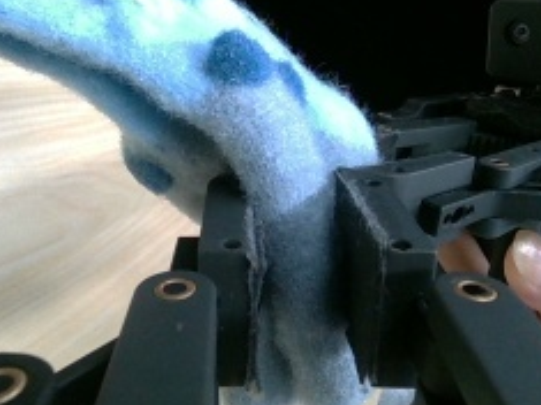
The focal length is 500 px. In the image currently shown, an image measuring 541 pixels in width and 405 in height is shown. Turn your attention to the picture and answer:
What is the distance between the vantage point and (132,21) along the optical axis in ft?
0.259

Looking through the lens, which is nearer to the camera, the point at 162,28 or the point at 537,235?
the point at 162,28

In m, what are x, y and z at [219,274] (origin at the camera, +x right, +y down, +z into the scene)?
(-0.007, 0.010, 0.072)

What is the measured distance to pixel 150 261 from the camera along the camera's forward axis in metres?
0.287

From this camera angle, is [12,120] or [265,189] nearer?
[265,189]

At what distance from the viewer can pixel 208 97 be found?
0.081 m

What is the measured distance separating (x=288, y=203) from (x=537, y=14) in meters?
0.144

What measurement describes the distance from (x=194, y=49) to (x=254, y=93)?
1.2 centimetres

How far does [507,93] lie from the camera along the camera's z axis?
0.667 feet

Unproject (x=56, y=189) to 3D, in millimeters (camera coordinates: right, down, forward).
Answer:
(-113, -7, 258)

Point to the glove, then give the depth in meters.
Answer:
[224,77], 0.081 meters

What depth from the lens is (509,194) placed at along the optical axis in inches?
5.21

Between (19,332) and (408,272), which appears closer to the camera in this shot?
(408,272)

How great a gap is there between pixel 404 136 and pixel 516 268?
0.181 feet

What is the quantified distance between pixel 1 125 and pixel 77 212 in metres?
0.059

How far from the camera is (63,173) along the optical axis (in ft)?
0.876

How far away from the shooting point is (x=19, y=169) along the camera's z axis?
0.247m

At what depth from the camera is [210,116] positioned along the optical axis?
8.2 centimetres
